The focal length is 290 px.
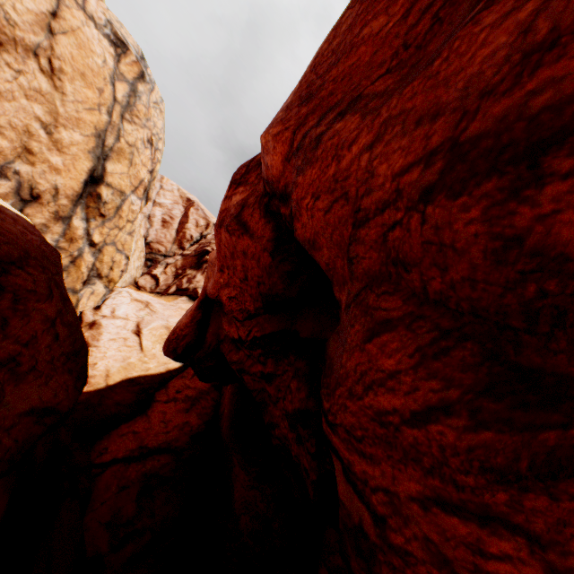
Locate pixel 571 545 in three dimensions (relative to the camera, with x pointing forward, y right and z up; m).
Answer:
(1.45, 1.44, -1.31)

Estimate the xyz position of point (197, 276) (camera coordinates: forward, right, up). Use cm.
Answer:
(2438, -758, 88)

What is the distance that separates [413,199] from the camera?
1906 millimetres

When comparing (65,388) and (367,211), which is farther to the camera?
(65,388)

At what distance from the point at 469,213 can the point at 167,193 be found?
145 ft

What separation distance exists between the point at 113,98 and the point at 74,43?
2.93m

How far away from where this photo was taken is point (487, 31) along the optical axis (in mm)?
1697

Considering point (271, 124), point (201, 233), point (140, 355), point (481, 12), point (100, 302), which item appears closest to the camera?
point (481, 12)

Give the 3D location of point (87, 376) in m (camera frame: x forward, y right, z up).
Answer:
(4.23, -2.94, -1.32)

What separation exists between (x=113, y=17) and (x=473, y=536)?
27052mm

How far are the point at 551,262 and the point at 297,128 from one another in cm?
293

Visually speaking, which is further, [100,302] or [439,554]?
[100,302]

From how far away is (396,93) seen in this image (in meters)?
2.33

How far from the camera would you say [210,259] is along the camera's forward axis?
9.68m

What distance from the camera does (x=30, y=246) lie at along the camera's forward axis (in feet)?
11.1

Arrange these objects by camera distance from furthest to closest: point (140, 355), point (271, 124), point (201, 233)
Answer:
point (201, 233), point (140, 355), point (271, 124)

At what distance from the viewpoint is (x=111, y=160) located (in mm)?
17219

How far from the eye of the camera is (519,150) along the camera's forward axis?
1380 millimetres

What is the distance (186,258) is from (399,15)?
26320mm

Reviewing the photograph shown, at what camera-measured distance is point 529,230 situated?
1.35 meters

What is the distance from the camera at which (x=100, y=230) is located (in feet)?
58.7

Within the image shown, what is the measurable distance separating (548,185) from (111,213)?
844 inches
